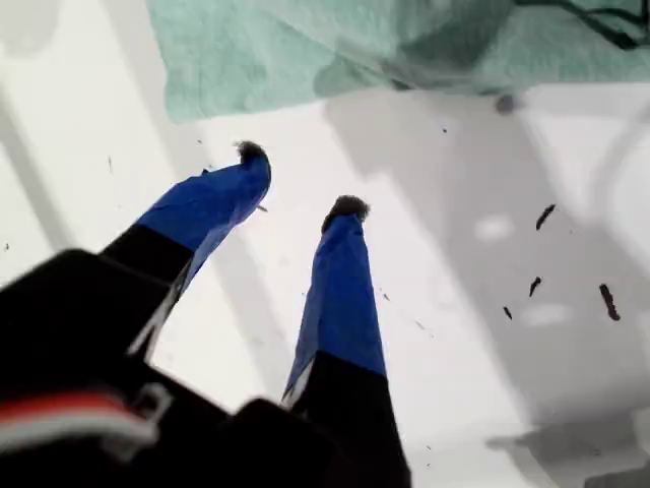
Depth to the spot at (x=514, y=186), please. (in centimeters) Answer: about 16.9 cm
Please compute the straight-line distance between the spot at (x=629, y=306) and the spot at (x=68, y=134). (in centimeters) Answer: about 27.3 cm
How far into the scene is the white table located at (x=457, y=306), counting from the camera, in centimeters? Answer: about 20.2 cm
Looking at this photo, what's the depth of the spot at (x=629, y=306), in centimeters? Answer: about 16.9 cm
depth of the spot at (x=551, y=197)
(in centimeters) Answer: about 16.5 cm
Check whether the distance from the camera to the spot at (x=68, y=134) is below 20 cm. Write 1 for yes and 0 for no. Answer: 0
